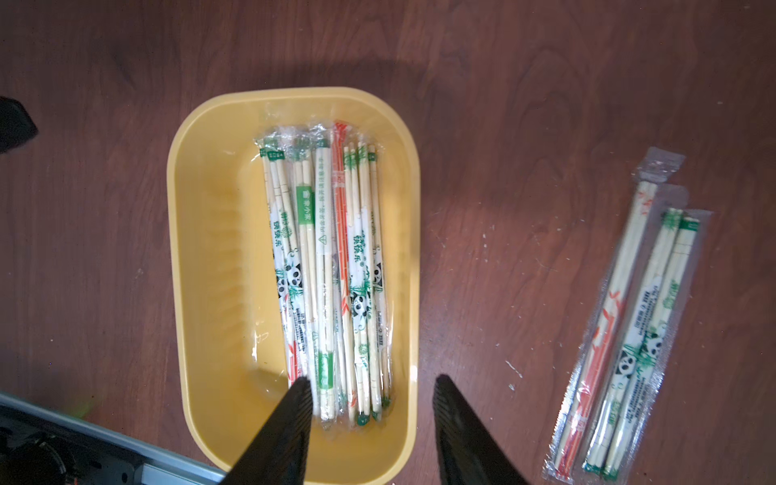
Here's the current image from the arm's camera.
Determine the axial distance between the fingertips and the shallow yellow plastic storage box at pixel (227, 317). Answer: ~11.0 cm
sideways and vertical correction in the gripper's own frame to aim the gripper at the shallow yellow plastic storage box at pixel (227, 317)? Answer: Left by 12.5 cm, then down by 6.6 cm
